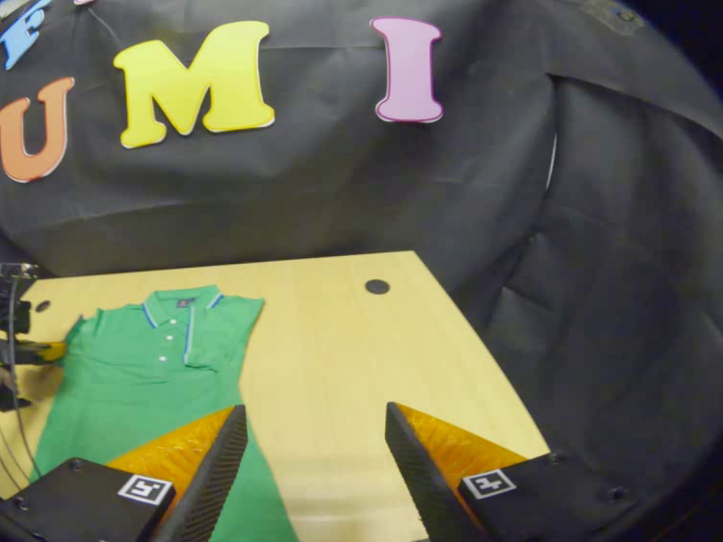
estimated depth of pixel [223, 354]: 17.1 inches.
distant one of pixel [374, 199], pixel [277, 449]: Pixel [374, 199].
measured distance pixel [236, 271] to pixel [449, 209]: 21.5 inches.
pixel [449, 209] camera distance: 29.1 inches.
pixel [374, 199] / pixel [277, 449] distance: 23.3 inches.
pixel [236, 271] depth from viewpoint: 26.8 inches.
farther from viewpoint pixel [383, 141] vs pixel [291, 267]: Pixel [291, 267].
